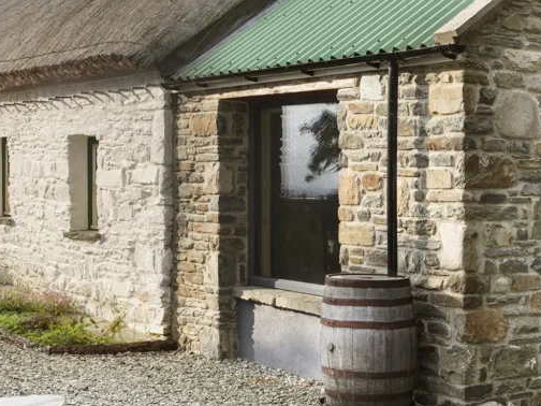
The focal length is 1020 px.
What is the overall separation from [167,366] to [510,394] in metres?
3.39

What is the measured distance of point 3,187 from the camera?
47.8ft

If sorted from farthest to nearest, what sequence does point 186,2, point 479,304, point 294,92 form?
point 186,2 > point 294,92 > point 479,304

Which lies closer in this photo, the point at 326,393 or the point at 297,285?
the point at 326,393

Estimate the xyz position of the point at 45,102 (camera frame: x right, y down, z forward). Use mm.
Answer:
(-2671, -1204, 12459)

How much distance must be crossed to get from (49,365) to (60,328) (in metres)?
1.23

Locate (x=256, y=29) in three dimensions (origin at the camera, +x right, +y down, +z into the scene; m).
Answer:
(-0.14, -1.72, 10.14)

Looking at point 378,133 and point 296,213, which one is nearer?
point 378,133

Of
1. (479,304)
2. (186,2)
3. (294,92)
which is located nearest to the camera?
(479,304)

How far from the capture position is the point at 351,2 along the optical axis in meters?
9.32

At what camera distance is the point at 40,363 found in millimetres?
9717

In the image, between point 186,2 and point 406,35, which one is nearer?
point 406,35

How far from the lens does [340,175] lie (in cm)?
817

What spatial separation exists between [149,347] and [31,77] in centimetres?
406

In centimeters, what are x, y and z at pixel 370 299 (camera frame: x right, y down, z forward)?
(71, 68, 719)

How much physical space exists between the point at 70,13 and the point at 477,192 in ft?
25.2

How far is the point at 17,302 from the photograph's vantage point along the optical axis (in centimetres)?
1170

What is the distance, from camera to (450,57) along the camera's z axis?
711cm

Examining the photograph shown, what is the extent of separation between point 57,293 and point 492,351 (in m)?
6.23

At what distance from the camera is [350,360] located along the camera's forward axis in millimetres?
7298

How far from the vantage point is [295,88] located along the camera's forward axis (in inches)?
340

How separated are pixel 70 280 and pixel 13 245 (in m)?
1.86

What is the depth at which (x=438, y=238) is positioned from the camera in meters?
7.32
